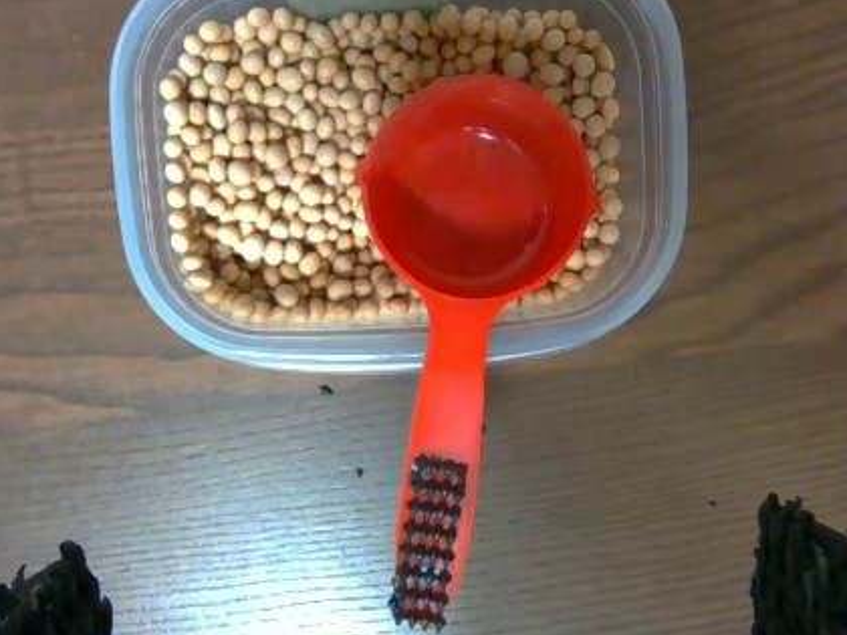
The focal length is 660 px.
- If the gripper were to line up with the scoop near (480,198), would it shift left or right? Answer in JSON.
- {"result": "right"}
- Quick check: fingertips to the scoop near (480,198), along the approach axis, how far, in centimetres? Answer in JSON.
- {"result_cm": 12.4}
